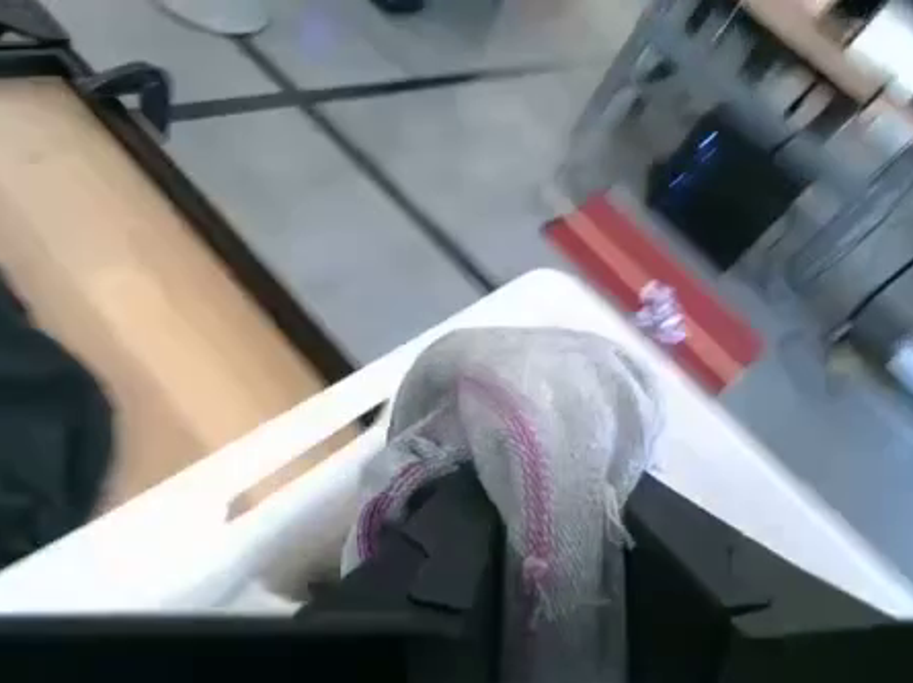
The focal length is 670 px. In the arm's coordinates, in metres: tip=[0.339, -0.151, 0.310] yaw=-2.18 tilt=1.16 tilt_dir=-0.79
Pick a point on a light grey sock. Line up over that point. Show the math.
Light grey sock: at (522, 444)
Where the gripper would land: (552, 482)
Gap right in the image ≈ -0.016 m
Gap up in the image ≈ -0.011 m (as if seen from straight overhead; perspective puts the point's pixel above the landing spot)
Image right, in the arm's axes = (cos(yaw), sin(yaw)) = (cos(-2.18), sin(-2.18)) = (-0.572, -0.820)
Image up, in the arm's axes = (-sin(yaw), cos(yaw)) = (0.820, -0.572)
Move = gap right × image right + gap up × image up = -0.016 × (-0.572, -0.820) + (-0.011) × (0.820, -0.572) = (0.000, 0.019) m
New position = tip + move = (0.339, -0.151) + (0.000, 0.019) = (0.339, -0.132) m
Length of the move = √(0.000² + 0.019²) = 0.019 m
Lined up already (within 0.02 m)? 0.019 < 0.02, so yes
